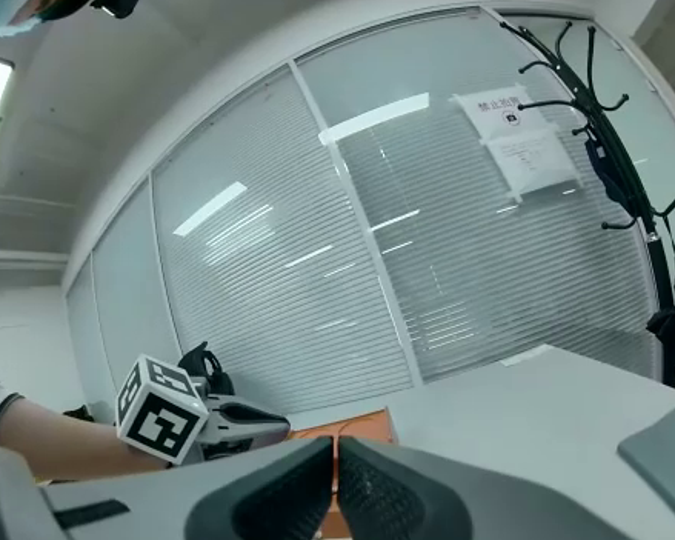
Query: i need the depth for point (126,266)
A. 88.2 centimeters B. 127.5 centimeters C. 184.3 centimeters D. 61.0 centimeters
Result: B.
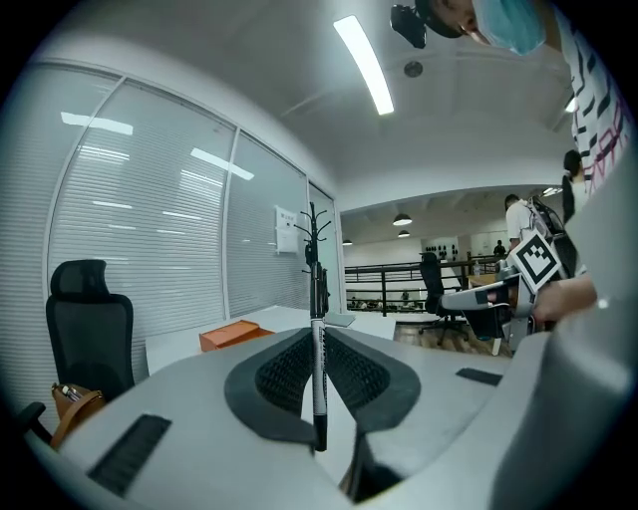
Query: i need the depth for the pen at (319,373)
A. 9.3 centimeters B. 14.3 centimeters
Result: A.
